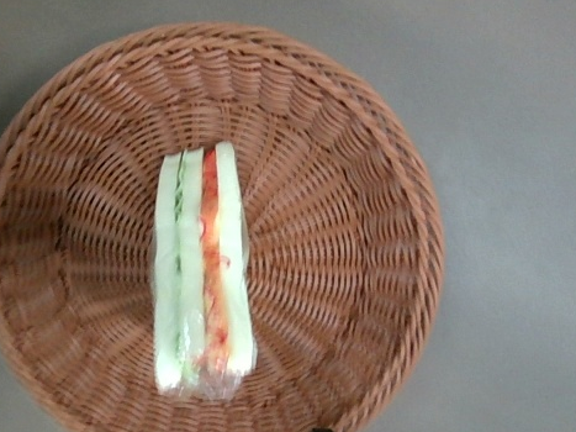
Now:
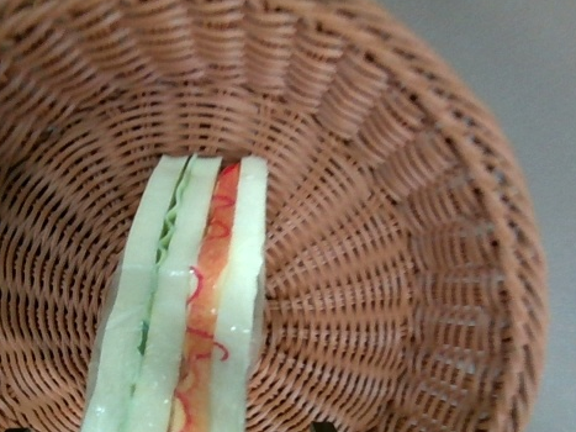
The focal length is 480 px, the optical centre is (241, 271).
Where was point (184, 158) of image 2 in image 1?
[179, 154]
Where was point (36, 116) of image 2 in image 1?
[78, 151]
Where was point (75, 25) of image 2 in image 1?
[93, 89]
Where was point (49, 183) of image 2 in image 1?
[95, 193]
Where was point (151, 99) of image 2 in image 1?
[148, 121]
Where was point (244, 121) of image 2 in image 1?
[213, 120]
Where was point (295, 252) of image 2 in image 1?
[267, 199]
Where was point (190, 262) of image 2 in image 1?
[197, 214]
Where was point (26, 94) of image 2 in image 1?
[70, 138]
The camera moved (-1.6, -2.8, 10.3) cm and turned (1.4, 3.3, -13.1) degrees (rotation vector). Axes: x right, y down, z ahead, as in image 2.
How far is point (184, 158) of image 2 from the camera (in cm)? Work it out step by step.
Same point in image 1: (179, 154)
Lens distortion: small
With the camera's turn undone = (179, 154) rotated by (-1.4, -3.3, 13.1) degrees = (178, 151)
Disparity in y = 151 - 158 = -7 px, too small to triangulate
Estimated depth: about 20.3 cm
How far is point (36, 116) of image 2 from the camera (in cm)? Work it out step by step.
Same point in image 1: (78, 151)
Lens distortion: small
With the camera's turn undone = (78, 151) rotated by (-1.4, -3.3, 13.1) degrees = (79, 124)
Disparity in x = 79 - 36 = 43 px
Pixels from centre = 79 - 241 = -162 px
Depth = (focal length * move right - pixels from centre * move ahead) / disparity = (480 * (-1.6) - (-162) * 10.3) / 43 = (-768 - (-1668.6)) / 43 = 900.6 / 43 = 20.9 cm
